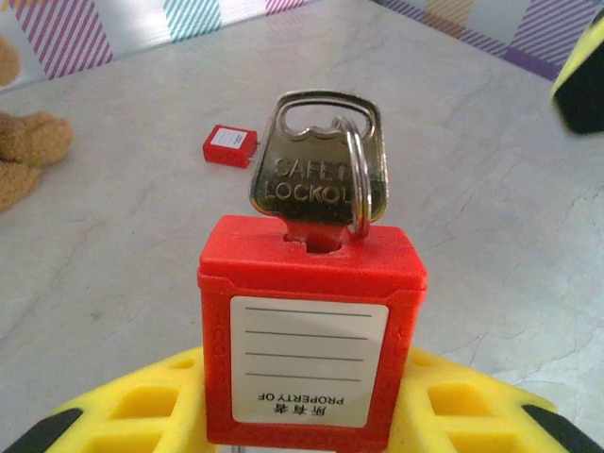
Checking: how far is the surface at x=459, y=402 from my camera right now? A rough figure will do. 7 centimetres
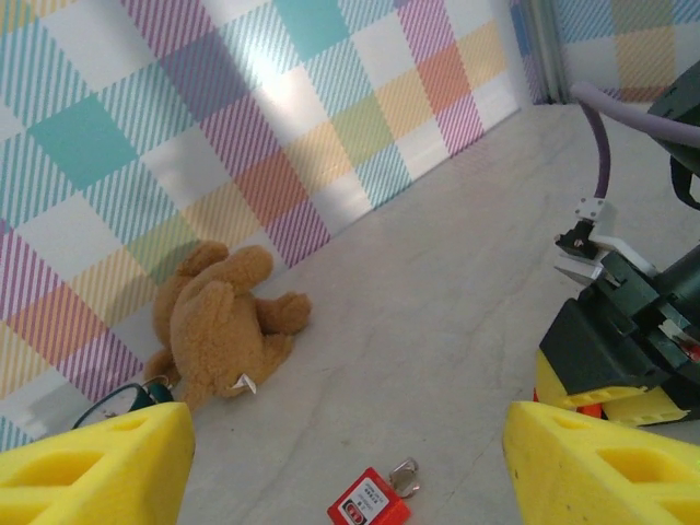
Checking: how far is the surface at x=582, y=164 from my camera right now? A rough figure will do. 56 centimetres
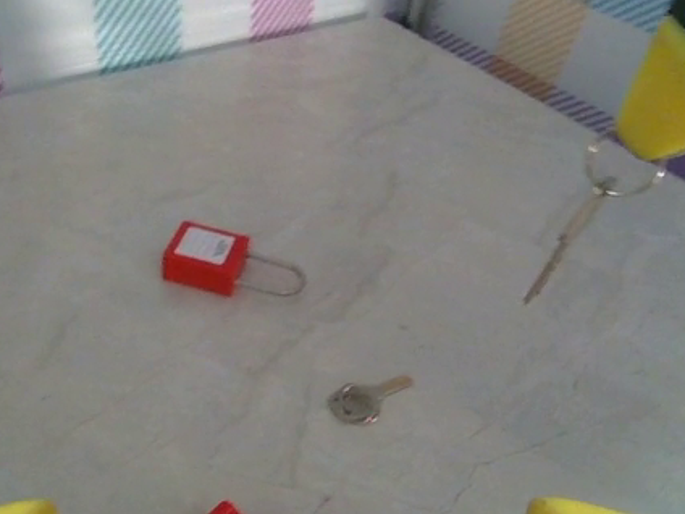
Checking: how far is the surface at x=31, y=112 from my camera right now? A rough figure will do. 50 centimetres
